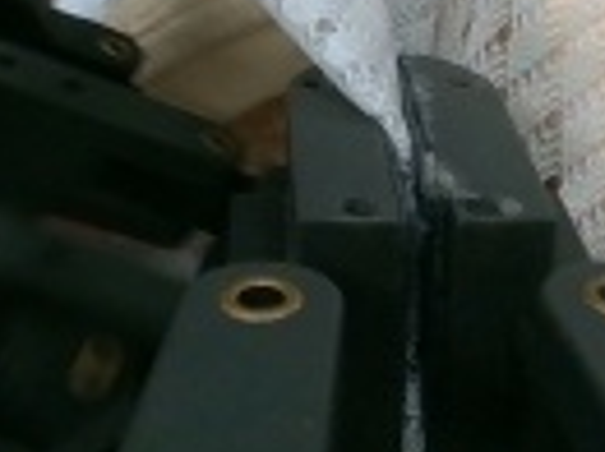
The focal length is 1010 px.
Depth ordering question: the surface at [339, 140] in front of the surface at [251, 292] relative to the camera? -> nope
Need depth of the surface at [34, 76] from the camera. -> 12.9 centimeters
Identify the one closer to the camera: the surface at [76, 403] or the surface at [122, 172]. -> the surface at [76, 403]
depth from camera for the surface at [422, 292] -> 10.4 centimeters
